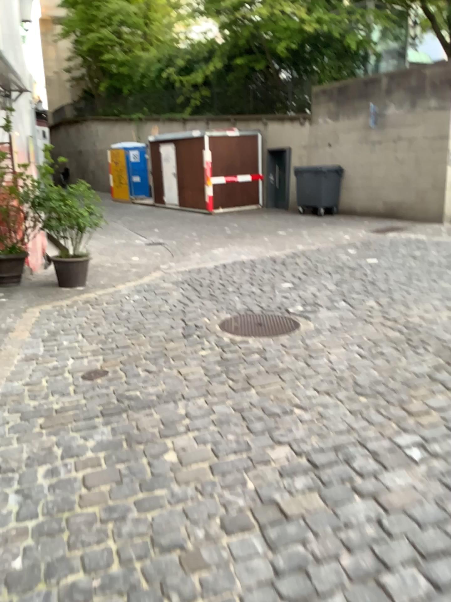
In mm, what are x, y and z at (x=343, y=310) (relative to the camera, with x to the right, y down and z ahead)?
(1134, 109, 4801)

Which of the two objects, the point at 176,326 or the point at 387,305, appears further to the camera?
the point at 387,305

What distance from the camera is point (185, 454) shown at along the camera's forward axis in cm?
246

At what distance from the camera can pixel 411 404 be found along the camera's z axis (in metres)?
2.91

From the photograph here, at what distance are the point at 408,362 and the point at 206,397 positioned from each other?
4.93 feet

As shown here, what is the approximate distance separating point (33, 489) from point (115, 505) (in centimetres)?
41

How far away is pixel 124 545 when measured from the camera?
74.1 inches

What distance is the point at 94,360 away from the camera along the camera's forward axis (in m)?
3.76

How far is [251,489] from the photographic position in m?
2.19

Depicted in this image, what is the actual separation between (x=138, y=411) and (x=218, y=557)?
1.22 metres

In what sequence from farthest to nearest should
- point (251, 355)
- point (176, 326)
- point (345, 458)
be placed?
point (176, 326), point (251, 355), point (345, 458)

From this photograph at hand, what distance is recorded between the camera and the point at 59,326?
462 cm

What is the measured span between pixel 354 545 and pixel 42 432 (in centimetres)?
172

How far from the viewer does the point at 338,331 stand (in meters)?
4.22

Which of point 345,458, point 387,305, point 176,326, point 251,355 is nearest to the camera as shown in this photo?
point 345,458

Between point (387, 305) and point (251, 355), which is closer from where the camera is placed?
point (251, 355)

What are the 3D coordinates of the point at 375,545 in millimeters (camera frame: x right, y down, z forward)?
(561, 924, 1852)

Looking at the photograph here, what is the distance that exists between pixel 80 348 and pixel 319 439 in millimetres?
2262

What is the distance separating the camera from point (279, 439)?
256cm

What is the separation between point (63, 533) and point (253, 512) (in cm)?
76

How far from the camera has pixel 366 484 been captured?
2.20 meters

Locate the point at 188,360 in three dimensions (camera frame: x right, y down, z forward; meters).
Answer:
(-0.29, 0.45, 3.68)
